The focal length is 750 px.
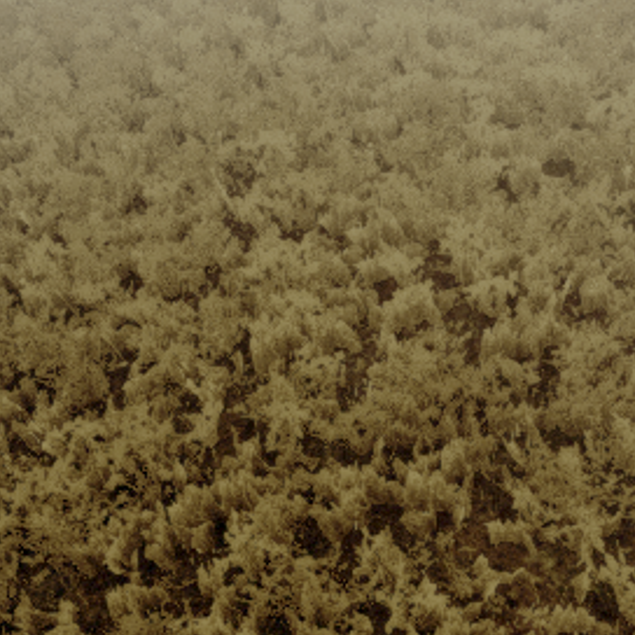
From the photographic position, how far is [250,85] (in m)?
9.61

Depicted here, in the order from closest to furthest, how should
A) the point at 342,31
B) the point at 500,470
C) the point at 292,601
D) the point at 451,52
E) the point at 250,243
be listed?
the point at 292,601 < the point at 500,470 < the point at 250,243 < the point at 451,52 < the point at 342,31

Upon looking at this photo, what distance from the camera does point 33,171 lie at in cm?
848

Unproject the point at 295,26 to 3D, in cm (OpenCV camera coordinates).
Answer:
(-31, -397, 986)

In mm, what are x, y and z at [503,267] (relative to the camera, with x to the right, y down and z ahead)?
(1609, -458, 6532)

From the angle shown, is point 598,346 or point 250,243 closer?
point 598,346

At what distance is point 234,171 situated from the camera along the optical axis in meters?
8.55

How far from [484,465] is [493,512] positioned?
33 cm

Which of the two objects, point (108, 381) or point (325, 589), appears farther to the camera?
point (108, 381)

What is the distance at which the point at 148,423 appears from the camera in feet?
18.5

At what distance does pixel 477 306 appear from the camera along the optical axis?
6397mm

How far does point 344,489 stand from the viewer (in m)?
5.30

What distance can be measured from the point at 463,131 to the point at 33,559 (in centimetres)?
579

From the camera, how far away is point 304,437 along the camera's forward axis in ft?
19.5

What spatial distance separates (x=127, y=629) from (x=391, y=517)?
1.88 m

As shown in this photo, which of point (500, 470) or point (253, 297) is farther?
point (253, 297)

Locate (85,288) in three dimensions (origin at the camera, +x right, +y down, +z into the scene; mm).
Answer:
(-2204, -295, 7011)

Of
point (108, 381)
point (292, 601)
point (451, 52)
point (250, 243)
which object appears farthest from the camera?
point (451, 52)

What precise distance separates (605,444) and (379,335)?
6.93ft

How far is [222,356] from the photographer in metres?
6.62

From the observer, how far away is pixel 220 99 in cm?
949

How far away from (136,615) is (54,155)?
19.0 feet

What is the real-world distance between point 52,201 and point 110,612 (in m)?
4.65
